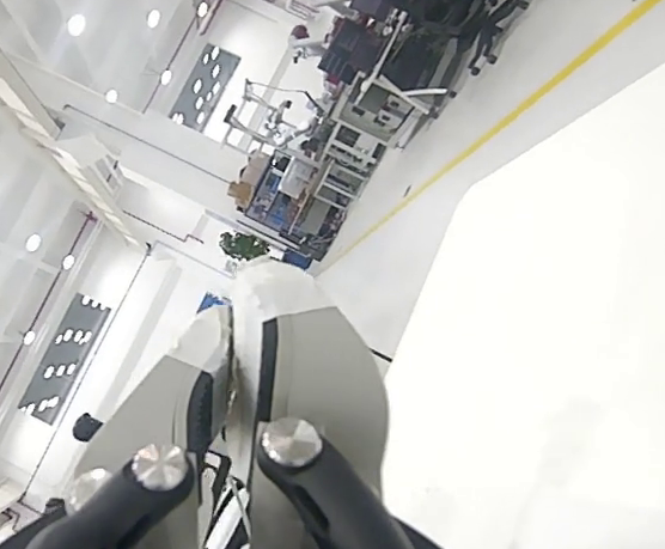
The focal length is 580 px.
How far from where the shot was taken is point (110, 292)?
6215 millimetres

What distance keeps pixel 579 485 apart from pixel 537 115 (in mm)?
2880

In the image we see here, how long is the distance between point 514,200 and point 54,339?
20.904 ft

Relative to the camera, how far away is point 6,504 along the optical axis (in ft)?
18.65

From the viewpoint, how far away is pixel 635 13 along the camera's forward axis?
240.8 cm

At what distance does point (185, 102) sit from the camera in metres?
6.46

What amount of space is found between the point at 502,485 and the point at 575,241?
0.18 m

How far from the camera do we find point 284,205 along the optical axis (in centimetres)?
626.5

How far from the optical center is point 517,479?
1.231ft

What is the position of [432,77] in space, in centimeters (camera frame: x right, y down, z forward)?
(88.7, -176.4, 543.0)

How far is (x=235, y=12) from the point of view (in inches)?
258.42

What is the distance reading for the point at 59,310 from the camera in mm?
6064

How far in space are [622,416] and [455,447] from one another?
169 mm

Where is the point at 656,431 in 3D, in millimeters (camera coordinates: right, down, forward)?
(148, 72, 293)

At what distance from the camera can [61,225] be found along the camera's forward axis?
6026 mm

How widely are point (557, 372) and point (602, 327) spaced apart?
0.04 meters

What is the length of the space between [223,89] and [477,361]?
6.52 m

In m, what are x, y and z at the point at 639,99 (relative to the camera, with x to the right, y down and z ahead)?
(0.220, -0.127, 0.468)
